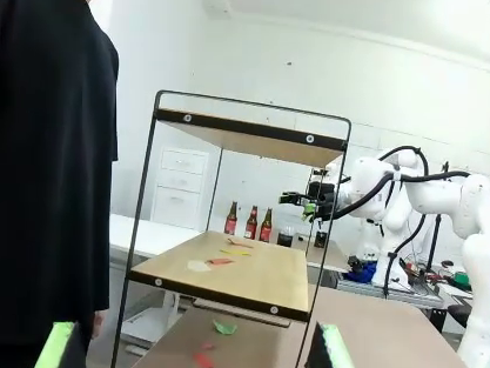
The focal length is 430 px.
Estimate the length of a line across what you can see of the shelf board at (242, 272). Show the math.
True size ≈ 19.0 cm
Edge pixels: (161, 255), (307, 287)
Apparent size = √((307 − 161)² + (287 − 255)²) = 149 px
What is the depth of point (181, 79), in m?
3.83
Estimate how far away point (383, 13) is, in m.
3.35
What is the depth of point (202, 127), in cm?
44.0
